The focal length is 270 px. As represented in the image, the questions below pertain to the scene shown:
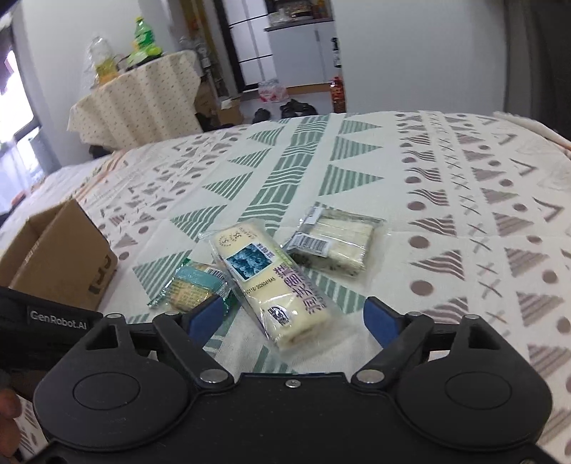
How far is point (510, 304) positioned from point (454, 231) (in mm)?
84

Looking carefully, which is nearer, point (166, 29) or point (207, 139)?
point (207, 139)

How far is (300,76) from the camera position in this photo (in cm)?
226.1

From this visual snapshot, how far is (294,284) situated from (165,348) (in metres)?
0.102

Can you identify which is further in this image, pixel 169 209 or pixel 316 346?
pixel 169 209

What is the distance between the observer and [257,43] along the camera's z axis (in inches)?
97.29

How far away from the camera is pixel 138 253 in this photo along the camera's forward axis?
27.2 centimetres

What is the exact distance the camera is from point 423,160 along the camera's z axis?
29.4cm

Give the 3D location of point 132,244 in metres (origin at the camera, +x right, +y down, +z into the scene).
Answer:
(-0.201, 0.012, 0.291)

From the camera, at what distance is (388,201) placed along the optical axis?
251mm

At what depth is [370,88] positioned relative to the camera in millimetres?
1229

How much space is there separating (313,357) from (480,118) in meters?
0.472

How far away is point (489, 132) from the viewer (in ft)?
1.018

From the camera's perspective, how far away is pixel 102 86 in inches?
23.91

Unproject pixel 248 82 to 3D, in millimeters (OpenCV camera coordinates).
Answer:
(-543, -1875, 2881)

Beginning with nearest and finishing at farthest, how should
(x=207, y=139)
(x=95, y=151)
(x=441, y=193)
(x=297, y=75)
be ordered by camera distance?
1. (x=441, y=193)
2. (x=207, y=139)
3. (x=95, y=151)
4. (x=297, y=75)

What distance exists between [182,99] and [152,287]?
82.4 cm

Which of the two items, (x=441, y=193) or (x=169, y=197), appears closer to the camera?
(x=441, y=193)

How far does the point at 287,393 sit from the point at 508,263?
20.6 cm

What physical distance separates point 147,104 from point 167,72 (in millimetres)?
135

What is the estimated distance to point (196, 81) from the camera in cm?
84.8

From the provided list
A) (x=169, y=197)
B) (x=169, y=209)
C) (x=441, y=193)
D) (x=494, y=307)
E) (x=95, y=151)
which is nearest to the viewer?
(x=494, y=307)

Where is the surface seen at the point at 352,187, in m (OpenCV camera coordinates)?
(0.064, -0.051, 0.281)
